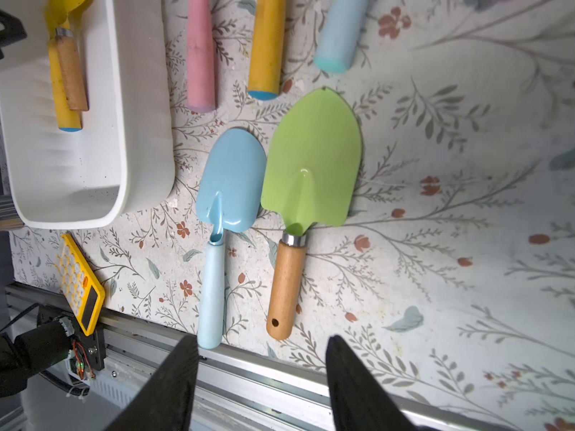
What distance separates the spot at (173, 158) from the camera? ~9.7 in
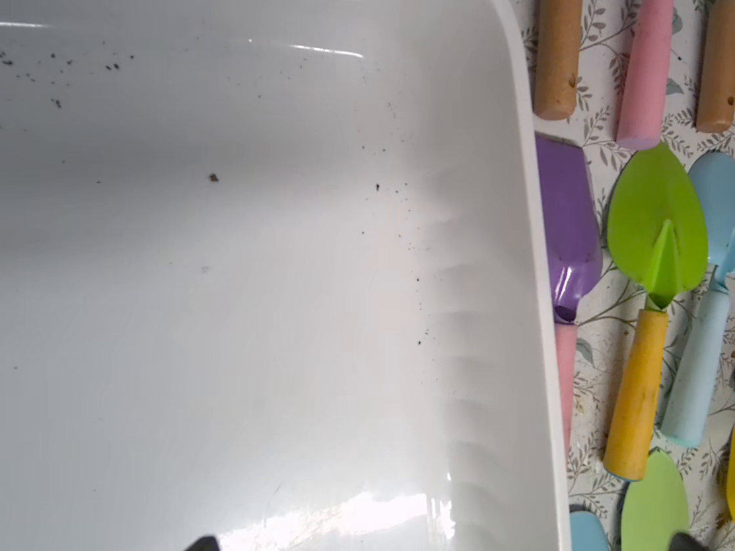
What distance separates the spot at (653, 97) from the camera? ~9.8 in
